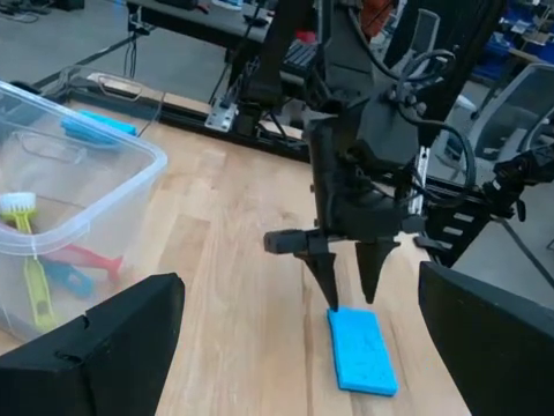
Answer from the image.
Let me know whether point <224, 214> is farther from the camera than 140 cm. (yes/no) No.
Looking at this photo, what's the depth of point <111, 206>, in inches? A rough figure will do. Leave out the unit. 12
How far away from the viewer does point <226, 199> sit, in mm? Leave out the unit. 613
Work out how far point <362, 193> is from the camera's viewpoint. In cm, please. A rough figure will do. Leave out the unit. 39
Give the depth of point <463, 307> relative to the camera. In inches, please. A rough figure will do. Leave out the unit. 3
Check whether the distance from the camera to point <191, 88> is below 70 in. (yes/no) No.
